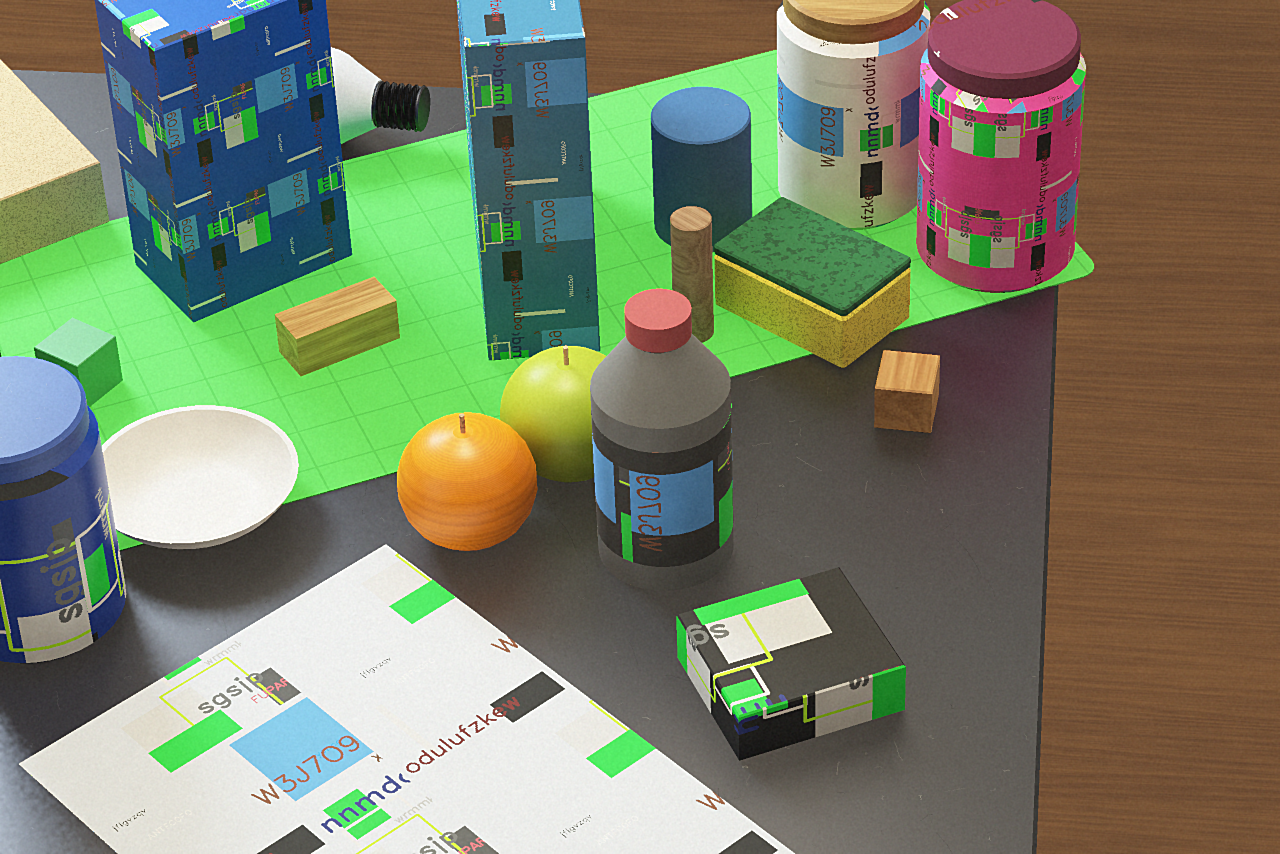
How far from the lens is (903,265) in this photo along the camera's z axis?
5.694 feet

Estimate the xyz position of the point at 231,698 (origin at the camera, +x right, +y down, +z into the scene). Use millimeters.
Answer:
(-185, 123, 1566)

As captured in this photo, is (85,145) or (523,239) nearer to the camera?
(523,239)

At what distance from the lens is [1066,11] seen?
3.262 metres

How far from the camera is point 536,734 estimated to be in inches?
60.74

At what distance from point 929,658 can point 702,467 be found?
0.135 meters

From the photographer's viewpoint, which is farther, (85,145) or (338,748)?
(85,145)

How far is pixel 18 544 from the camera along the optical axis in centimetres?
153.4

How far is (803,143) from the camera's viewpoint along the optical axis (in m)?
1.794

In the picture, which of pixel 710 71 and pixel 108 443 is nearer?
pixel 108 443

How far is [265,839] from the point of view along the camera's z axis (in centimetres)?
149.8

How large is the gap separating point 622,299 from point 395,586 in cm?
24.0

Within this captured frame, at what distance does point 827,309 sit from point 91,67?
1.664m

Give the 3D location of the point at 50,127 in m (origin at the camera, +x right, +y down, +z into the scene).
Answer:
(-0.315, -0.160, 1.850)

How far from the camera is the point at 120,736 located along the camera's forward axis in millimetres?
1550

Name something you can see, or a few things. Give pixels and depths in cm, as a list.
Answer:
- bottle (662,450): 155.9 cm
- cylinder (702,158): 177.3 cm

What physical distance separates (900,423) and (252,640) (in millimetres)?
337

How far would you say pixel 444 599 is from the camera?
5.292ft
